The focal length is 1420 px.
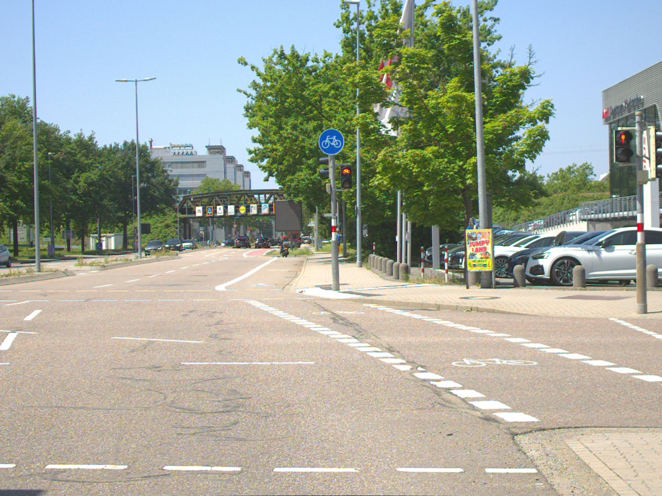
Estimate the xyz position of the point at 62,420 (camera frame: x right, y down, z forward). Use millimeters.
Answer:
(-2046, 1304, 10794)

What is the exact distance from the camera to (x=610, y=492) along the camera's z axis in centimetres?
794

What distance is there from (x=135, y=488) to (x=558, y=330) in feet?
40.6

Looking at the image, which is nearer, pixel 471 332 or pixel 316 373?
pixel 316 373

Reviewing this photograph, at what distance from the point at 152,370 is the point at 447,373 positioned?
119 inches

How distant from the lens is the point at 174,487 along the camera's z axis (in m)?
8.00

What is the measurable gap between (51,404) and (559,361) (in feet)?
19.0

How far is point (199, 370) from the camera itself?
14605mm

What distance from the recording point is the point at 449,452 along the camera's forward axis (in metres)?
9.36

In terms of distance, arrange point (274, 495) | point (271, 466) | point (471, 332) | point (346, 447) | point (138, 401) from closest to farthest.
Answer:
point (274, 495) → point (271, 466) → point (346, 447) → point (138, 401) → point (471, 332)

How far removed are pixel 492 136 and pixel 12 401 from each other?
64.2ft

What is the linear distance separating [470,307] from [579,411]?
13724mm

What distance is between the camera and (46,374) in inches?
553

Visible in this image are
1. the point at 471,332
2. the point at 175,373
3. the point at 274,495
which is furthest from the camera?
the point at 471,332

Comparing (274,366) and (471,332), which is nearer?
(274,366)

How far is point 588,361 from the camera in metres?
15.0

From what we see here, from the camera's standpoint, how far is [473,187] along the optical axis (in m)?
32.1

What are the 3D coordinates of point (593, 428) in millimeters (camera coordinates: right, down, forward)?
(1922, 1312, 10417)

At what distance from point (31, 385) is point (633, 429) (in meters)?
5.62

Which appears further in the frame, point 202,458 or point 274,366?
point 274,366

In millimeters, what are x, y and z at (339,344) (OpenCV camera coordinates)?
(102, 1175, 17367)

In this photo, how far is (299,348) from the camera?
16.9 meters

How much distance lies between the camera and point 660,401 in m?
11.9
